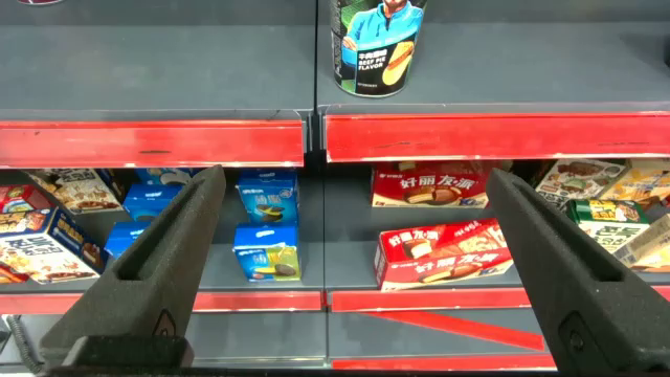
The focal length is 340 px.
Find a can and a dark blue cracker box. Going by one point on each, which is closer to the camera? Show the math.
Can: pixel (375, 25), depth ~ 26.4 cm
Dark blue cracker box: pixel (266, 184), depth ~ 58.3 cm
Compare the depths: 26.4 < 58.3
Closer to the camera: can
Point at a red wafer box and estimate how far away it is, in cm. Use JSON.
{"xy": [441, 254], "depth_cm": 54.7}
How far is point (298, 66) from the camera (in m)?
0.330
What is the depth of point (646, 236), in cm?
58.1
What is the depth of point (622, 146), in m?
0.304
